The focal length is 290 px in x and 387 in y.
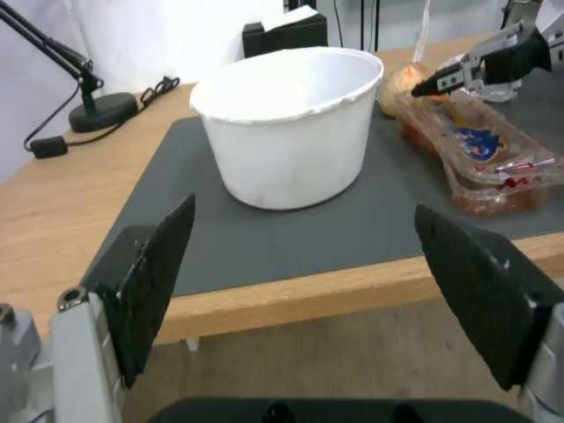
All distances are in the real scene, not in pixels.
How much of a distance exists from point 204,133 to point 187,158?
7.9cm

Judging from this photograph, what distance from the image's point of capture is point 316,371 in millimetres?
1024

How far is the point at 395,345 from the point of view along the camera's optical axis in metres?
1.049

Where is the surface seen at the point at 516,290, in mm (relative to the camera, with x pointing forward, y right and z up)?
(74, 62, -15)

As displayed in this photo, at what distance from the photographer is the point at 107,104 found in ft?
2.100

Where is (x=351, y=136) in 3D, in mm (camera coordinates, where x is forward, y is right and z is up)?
(297, 73, 59)

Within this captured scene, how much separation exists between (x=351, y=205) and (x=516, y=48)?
0.748 ft

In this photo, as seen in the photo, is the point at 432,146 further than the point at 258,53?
No

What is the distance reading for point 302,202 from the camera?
313 millimetres

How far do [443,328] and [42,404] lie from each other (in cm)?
124.6

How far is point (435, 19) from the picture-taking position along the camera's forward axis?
9.093 ft

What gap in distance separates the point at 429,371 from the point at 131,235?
1.106 meters

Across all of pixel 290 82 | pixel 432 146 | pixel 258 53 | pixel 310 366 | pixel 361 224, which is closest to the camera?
pixel 361 224

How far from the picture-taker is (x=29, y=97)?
785 mm

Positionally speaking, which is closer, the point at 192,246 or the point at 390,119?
the point at 192,246

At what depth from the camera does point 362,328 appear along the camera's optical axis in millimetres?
1120

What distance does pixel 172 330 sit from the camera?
251 millimetres

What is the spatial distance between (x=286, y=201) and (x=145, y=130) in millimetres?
399

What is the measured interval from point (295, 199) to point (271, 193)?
2.7 cm

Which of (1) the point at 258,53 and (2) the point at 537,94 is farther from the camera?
(1) the point at 258,53

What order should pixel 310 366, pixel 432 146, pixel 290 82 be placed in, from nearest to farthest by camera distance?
pixel 432 146
pixel 290 82
pixel 310 366

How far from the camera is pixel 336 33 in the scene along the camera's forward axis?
2763 millimetres

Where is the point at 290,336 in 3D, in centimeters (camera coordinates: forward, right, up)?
(114.1, 3.5, -37.2)
